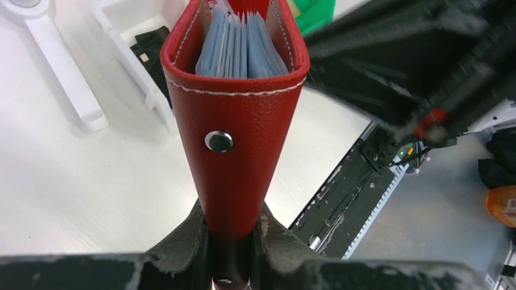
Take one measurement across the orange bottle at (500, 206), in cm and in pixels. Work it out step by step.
Real size ≈ 8.2 cm
Edge pixels: (500, 187), (500, 222)
Size in pixels = 222 − 187 = 35 px
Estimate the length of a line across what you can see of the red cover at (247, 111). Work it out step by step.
Real size ≈ 2.9 cm
Edge pixels: (179, 129), (298, 99)
Size in pixels = √((298 − 179)² + (129 − 99)²) = 123 px
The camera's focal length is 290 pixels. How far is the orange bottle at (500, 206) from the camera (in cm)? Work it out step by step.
Distance from the camera = focal length × real size / size in pixels = 290 × 8.2 / 35 = 67.9 cm
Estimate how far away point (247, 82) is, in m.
0.058
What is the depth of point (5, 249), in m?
0.341
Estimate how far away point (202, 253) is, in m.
0.079
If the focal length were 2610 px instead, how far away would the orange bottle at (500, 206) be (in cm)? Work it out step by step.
Distance from the camera = focal length × real size / size in pixels = 2610 × 8.2 / 35 = 611.5 cm
